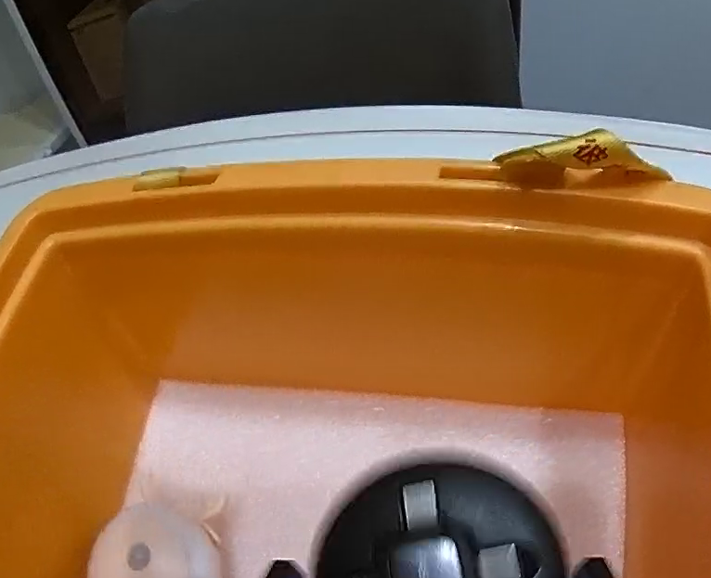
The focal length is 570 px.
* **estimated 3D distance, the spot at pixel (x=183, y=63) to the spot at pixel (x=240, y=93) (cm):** 7.0
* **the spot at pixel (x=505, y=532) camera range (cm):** 9.4
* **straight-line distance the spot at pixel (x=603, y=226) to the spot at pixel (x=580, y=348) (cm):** 6.5
